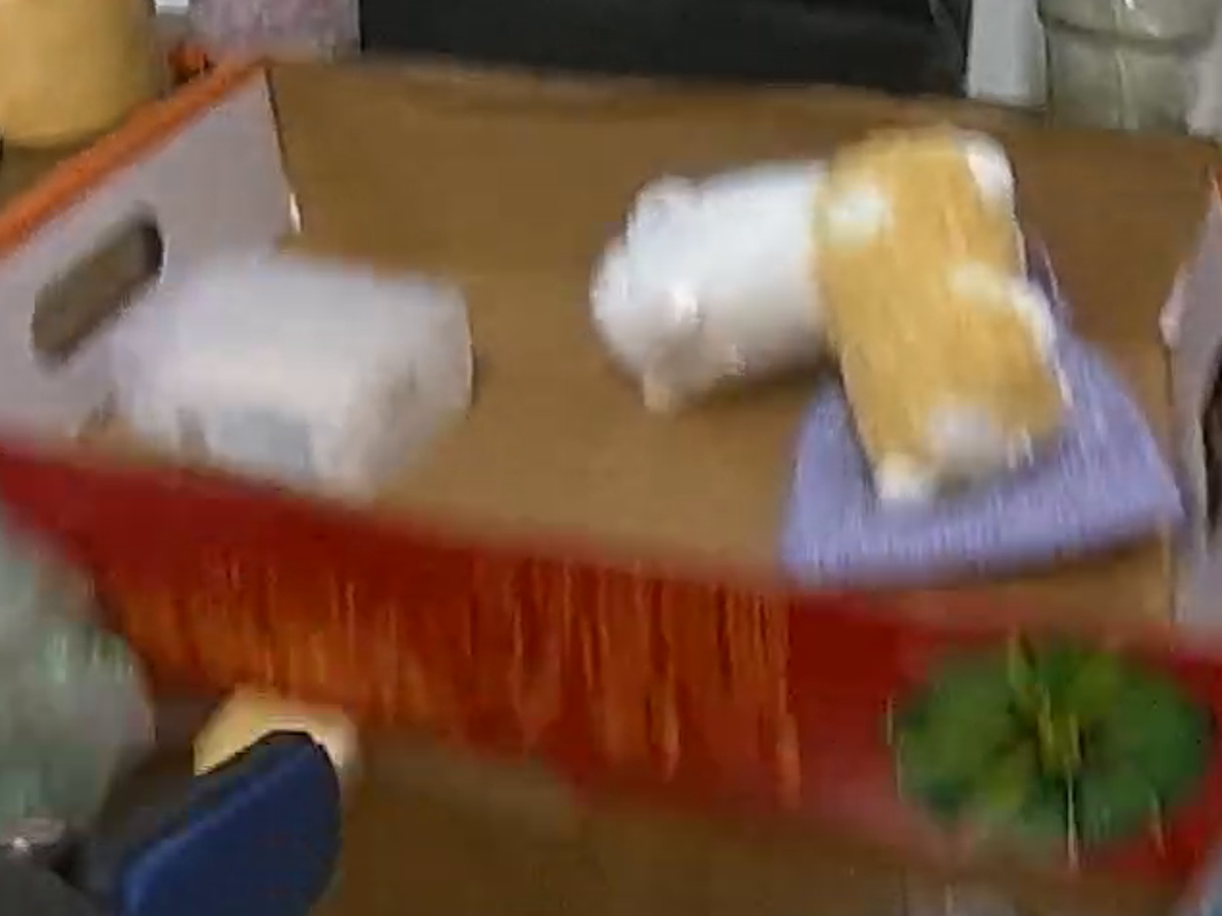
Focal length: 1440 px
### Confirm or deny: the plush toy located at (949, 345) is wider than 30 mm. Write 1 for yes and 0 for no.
1

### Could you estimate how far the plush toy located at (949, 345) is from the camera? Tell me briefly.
The camera is separated from the plush toy located at (949, 345) by 34.7 cm.

